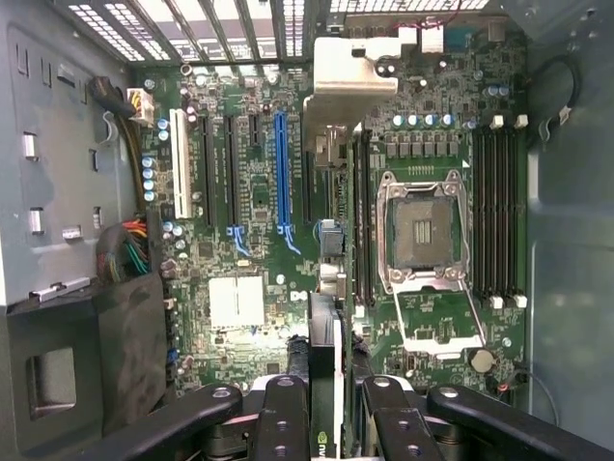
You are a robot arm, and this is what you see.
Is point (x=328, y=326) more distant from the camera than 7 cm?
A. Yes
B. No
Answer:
A
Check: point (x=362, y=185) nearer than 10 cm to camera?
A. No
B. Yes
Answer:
A
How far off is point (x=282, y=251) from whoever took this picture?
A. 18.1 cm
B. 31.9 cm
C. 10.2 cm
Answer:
B
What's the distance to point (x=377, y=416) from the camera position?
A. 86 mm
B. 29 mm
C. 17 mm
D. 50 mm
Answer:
A
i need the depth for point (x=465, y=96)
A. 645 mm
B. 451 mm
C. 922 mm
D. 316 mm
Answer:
D
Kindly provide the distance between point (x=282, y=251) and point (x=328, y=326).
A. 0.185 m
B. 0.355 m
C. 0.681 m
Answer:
A
